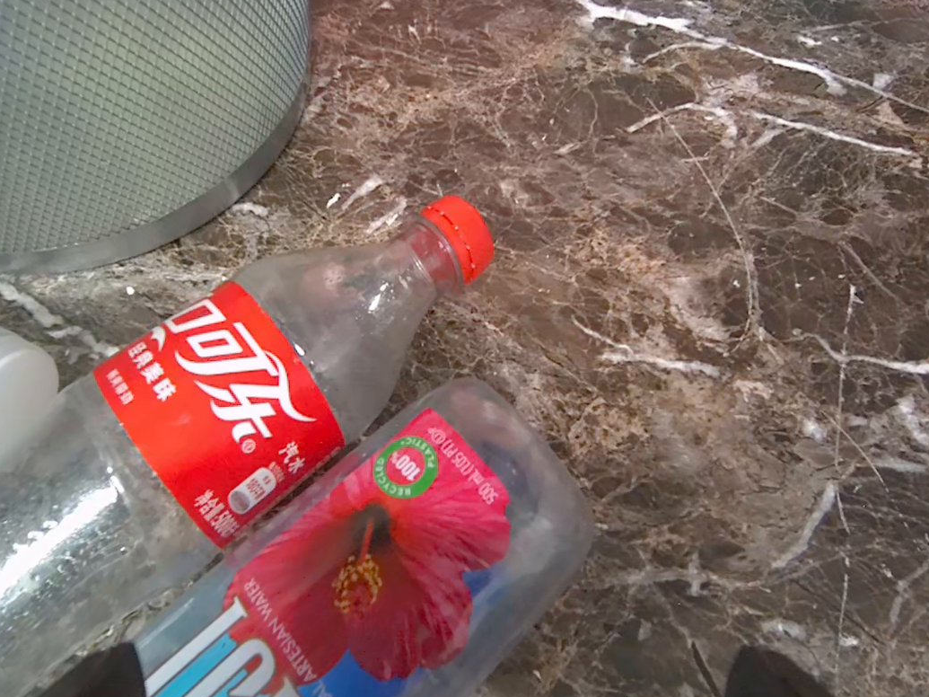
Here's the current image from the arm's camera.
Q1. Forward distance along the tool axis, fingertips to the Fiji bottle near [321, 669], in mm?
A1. Around 25 mm

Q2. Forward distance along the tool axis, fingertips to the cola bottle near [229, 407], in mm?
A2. Around 75 mm

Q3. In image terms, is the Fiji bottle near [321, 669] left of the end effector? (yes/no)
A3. Yes

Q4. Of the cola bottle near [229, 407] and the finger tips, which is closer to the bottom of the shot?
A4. The finger tips

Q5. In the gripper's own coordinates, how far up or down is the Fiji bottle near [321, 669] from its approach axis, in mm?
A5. Down by 31 mm

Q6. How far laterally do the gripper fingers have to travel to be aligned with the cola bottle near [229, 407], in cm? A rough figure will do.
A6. Left by 5 cm

